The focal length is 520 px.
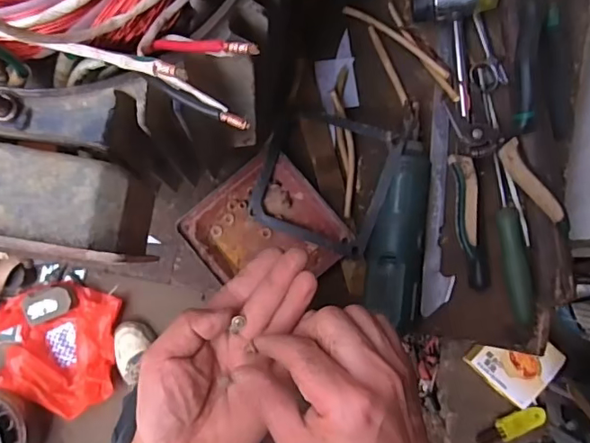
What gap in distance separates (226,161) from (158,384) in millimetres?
238

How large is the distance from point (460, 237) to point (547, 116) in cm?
14.4

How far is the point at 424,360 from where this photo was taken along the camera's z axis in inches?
51.24

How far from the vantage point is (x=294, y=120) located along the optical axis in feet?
1.660

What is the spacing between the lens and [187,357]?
0.334m

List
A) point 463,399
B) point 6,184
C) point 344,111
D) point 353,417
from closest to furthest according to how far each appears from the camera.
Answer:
point 6,184 → point 353,417 → point 344,111 → point 463,399

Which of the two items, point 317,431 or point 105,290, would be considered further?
point 105,290

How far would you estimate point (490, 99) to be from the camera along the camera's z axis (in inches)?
20.43

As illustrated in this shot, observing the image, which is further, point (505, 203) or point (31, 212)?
point (505, 203)

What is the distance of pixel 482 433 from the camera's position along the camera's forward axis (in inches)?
49.47

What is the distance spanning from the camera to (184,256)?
497 mm

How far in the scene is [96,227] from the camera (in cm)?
24.4

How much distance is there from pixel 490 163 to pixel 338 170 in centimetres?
14.7

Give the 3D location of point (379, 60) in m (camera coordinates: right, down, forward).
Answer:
(0.085, -0.160, 0.521)

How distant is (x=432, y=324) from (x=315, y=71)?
0.892 ft

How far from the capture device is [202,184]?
50.1 centimetres

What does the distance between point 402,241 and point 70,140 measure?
30.3 cm

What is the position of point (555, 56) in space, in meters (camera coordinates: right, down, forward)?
(0.246, -0.156, 0.500)

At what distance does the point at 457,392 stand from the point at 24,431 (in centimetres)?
103.1

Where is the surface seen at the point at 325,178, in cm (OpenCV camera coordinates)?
(2.9, -4.1, 50.4)

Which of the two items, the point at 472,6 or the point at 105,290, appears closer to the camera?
the point at 472,6

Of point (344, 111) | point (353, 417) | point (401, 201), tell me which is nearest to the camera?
point (353, 417)

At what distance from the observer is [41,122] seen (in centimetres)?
24.1
